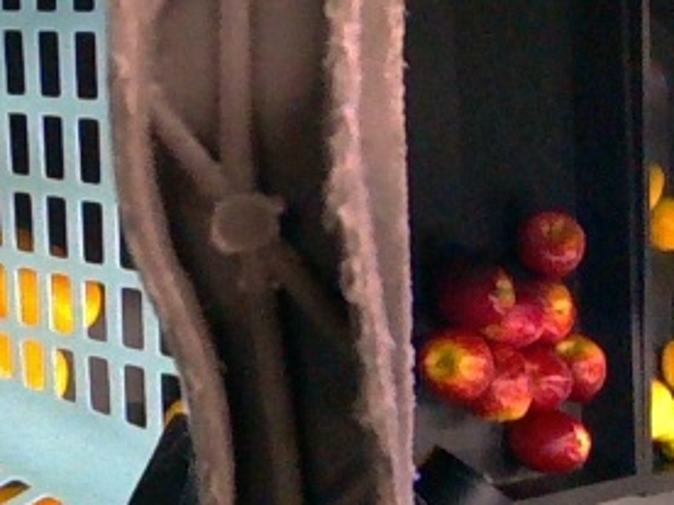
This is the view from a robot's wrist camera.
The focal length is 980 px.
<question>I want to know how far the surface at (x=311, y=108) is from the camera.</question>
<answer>7.2 centimeters</answer>
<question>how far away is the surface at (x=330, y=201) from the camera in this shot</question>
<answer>7.1 centimeters</answer>
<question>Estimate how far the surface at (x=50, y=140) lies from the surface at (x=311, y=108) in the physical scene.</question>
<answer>24.8 centimeters</answer>
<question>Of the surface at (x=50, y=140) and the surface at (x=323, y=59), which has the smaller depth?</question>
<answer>the surface at (x=323, y=59)</answer>
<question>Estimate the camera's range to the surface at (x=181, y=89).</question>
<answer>7.3 centimeters</answer>
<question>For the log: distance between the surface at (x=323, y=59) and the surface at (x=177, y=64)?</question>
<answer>1.1 centimeters</answer>
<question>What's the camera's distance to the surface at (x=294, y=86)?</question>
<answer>7.2 centimeters</answer>
